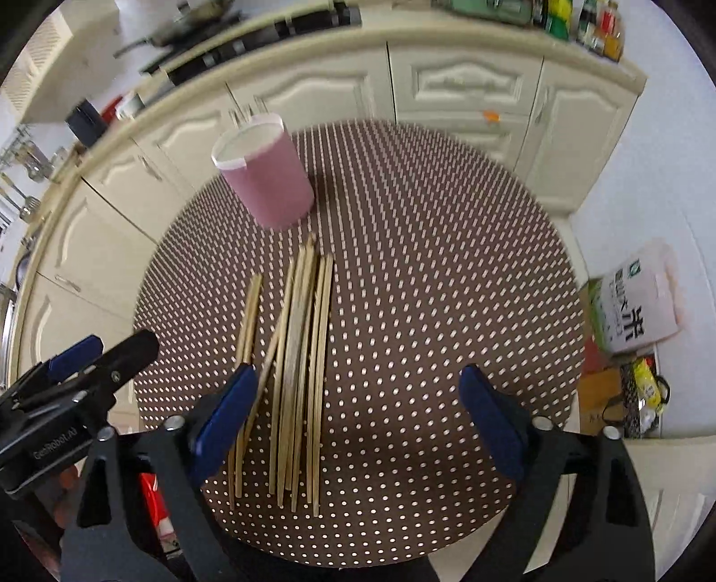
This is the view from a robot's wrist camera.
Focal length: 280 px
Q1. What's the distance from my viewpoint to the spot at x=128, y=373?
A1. 84 millimetres or so.

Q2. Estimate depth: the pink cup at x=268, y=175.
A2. Around 237 millimetres.

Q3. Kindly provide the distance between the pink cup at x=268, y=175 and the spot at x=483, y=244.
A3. I'd say 219 millimetres.

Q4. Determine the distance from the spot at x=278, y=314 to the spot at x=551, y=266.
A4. 274 millimetres or so.

